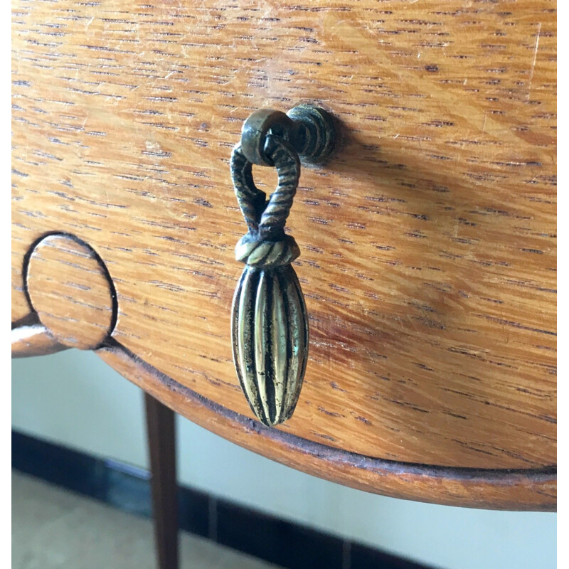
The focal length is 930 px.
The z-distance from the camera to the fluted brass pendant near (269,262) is seventeen centimetres.
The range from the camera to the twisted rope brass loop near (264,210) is eighteen centimetres.
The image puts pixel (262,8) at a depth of nineteen centimetres.
